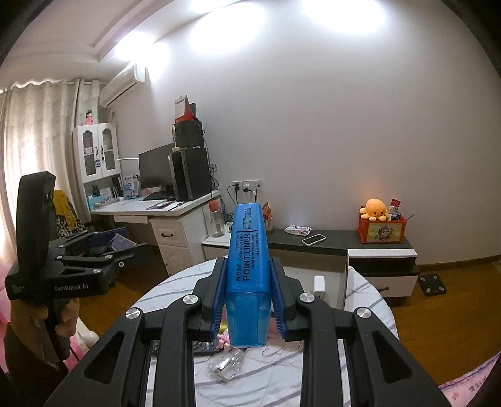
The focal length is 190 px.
**If you faced the camera, which of your ears, right or left, would be farther from the orange plush? Format: JSON**
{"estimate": "right"}

**To slip past the orange plush without contact, should the gripper travel along the left or right part of the frame? Format: JSON**
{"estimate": "left"}

